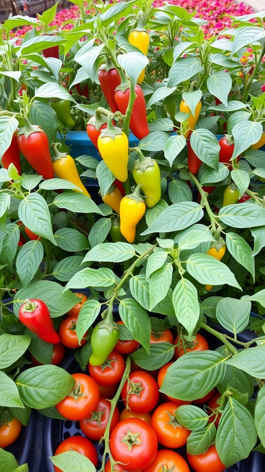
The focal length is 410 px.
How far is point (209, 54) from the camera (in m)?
0.681
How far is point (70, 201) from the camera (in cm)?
61.0
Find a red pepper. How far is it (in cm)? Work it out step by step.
Position in the image: (36, 149)
Opposite edges: (23, 118), (48, 178)
Size in the image = √((48 − 23)² + (178 − 118)²) = 65 px
Physical size ≈ 9.7 cm
Distance = focal length × physical size / size in the image = 410 × 9.7 / 65 = 61.2 cm
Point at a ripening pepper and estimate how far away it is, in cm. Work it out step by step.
Position in the image: (114, 150)
Opposite edges: (108, 118), (122, 181)
Size in the image = √((122 − 108)² + (181 − 118)²) = 65 px
Physical size ≈ 9.2 cm
Distance = focal length × physical size / size in the image = 410 × 9.2 / 65 = 58.0 cm
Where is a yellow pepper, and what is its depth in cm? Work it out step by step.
Position in the image: (131, 214)
Opposite edges: (127, 240), (137, 185)
Size in the image = √((137 − 127)² + (240 − 185)²) = 56 px
Physical size ≈ 8.8 cm
Distance = focal length × physical size / size in the image = 410 × 8.8 / 56 = 64.4 cm
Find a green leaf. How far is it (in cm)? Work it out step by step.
Position in the image: (235, 433)
Opposite edges: (231, 465), (237, 400)
Size in the image = √((237 − 231)² + (465 − 400)²) = 65 px
Physical size ≈ 8.2 cm
Distance = focal length × physical size / size in the image = 410 × 8.2 / 65 = 51.7 cm
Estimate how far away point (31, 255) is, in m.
0.627
